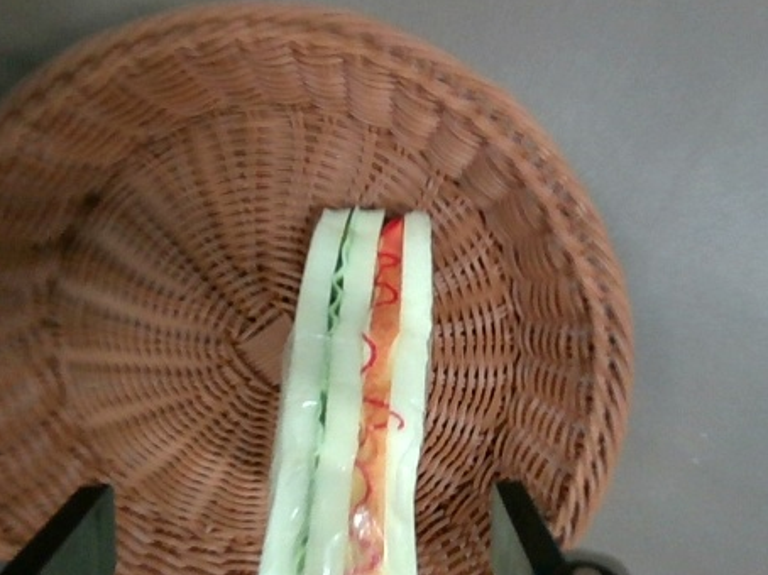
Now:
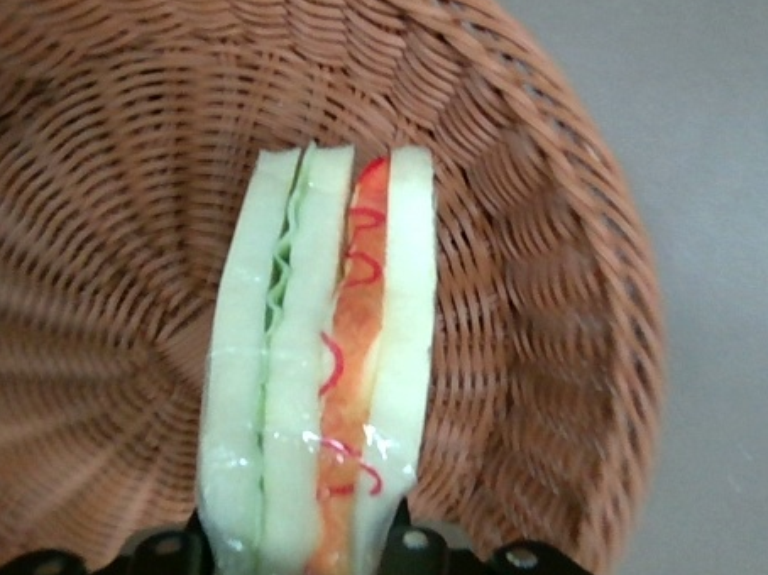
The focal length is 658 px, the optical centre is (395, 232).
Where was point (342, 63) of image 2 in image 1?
[388, 126]
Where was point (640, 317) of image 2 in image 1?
[613, 328]
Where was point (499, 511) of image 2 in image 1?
[505, 473]
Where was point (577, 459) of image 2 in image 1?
[565, 433]
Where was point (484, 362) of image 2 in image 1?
[495, 358]
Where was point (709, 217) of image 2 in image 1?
[674, 245]
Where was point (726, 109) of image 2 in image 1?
[690, 160]
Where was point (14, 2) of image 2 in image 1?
[139, 84]
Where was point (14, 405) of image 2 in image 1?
[124, 388]
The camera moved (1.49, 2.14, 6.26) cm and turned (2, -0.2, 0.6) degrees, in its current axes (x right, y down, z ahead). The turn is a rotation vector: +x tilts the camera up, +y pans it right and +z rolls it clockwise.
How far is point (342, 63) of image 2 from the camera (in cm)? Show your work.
Same point in image 1: (388, 126)
Lens distortion: small
Without the rotation = (388, 126) rotated by (-2, 0.2, -0.6) degrees = (389, 150)
Shift in y = 150 - 63 = 87 px
Pixels from centre = 150 - 232 = -82 px
Depth = (focal length · move down - pixels from centre · move ahead) / shift = (658 · 2.14 - (-82) · 6.26) / 87 = (1408.12 - (-513.32)) / 87 = 1921.44 / 87 = 22.1 cm
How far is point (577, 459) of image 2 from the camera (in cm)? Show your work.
Same point in image 1: (565, 433)
Lens distortion: small
Without the rotation = (565, 433) rotated by (-2, 0.2, -0.6) degrees = (572, 457)
Shift in x = 572 - 577 = -5 px, too small to triangulate
Depth ≈ 20.5 cm
